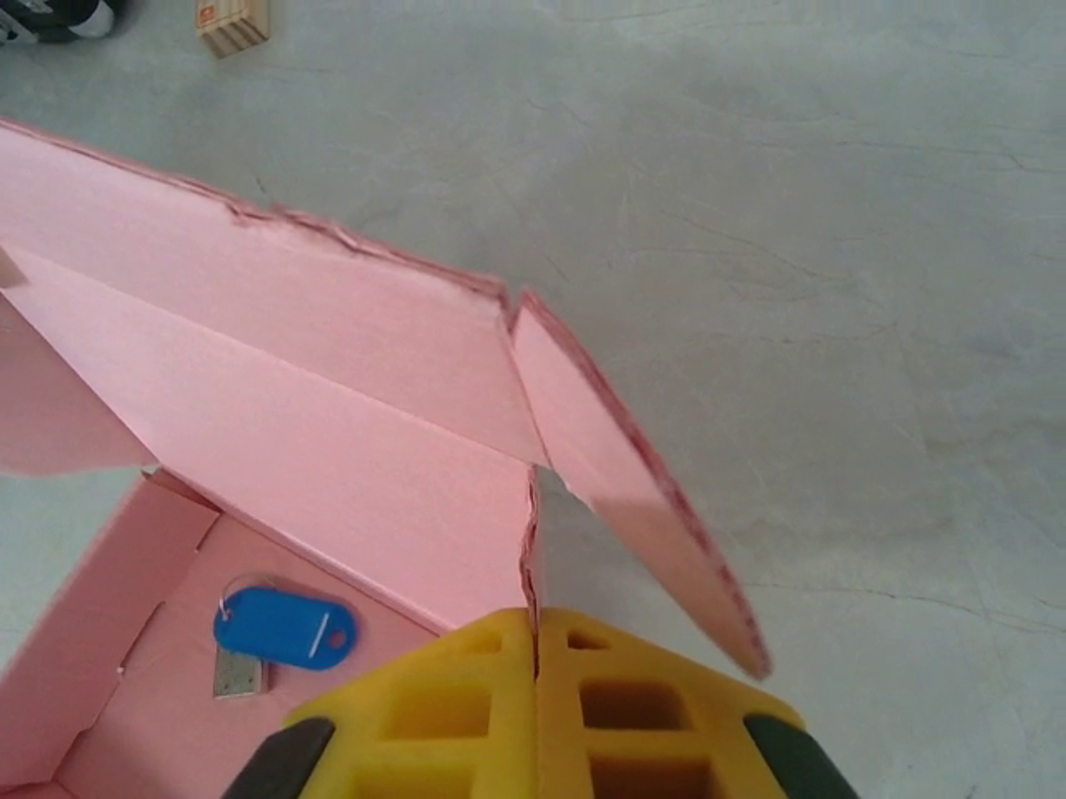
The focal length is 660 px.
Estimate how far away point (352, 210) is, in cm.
26.3
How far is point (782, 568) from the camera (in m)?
0.19
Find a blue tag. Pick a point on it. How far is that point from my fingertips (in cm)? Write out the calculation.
Where the fingertips would meet: pixel (535, 648), depth ≈ 9.3 cm
Blue tag: pixel (272, 625), depth ≈ 21.4 cm
Forward = object depth - fingertip depth = 21.4 - 9.3 = 12.1 cm
Right of the fingertips ≈ -8.5 cm
Down from the fingertips ≈ 3.8 cm
Distance = √(forward² + right² + down²) = √(12.1² + (-8.5)² + 3.8²) = 15.3 cm
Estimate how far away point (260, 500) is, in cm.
18.5
